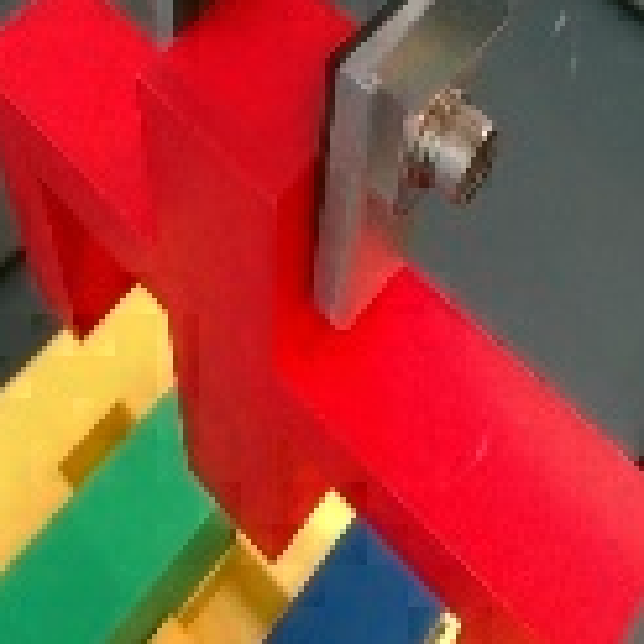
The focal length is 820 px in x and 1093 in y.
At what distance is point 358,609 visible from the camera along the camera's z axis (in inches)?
10.29

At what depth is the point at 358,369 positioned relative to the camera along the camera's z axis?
147mm

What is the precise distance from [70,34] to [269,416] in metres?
0.083

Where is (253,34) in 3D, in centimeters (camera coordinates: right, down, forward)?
(-1.2, -3.6, 13.7)

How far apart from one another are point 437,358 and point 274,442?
0.034m

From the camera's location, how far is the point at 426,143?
115mm

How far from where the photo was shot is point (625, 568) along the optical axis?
5.34 inches

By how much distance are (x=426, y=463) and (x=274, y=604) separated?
0.171m

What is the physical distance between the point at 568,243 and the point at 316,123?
35.4 cm

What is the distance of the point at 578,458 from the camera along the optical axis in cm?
14.3

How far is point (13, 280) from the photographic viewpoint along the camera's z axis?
1.325ft

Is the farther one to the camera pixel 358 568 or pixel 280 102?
pixel 358 568

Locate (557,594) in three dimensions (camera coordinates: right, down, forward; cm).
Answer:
(3.7, 3.2, 13.2)

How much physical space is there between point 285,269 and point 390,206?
20 millimetres

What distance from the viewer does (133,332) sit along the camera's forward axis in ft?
1.090

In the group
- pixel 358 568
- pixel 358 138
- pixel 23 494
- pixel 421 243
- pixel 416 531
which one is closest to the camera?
pixel 358 138

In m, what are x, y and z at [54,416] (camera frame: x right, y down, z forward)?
(-0.104, 0.028, 0.311)

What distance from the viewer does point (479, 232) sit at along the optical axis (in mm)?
454

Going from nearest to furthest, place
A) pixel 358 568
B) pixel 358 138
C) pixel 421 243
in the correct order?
pixel 358 138 < pixel 358 568 < pixel 421 243

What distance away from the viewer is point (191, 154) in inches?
5.15

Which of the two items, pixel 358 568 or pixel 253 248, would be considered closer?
pixel 253 248

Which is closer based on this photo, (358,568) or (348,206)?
(348,206)

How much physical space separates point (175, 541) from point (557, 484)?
0.155 metres
